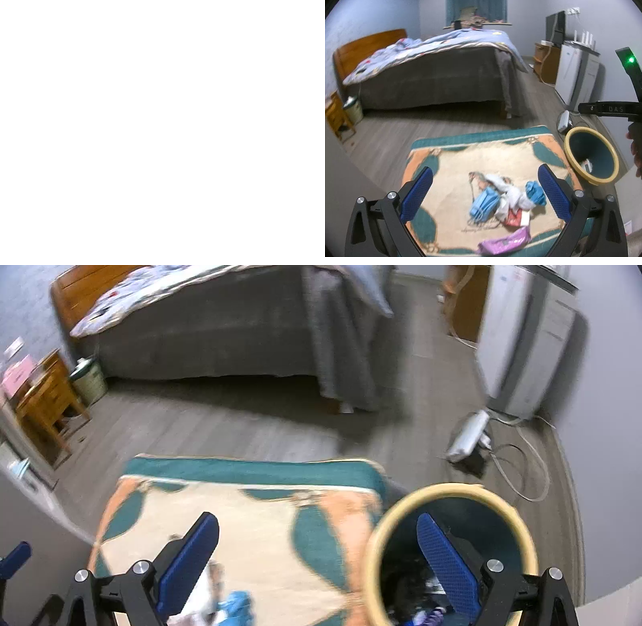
deeper object, the spot at (376, 99) vs the rug at (464, 160) = The spot at (376, 99)
the spot at (463, 25) z distance from camera = 93.0 in
the bin at (592, 177) depth value = 10.2 in
viewer distance to the spot at (525, 89) = 51.6 in
the bin at (592, 177) ↔ the rug at (464, 160) distance = 15.4 in
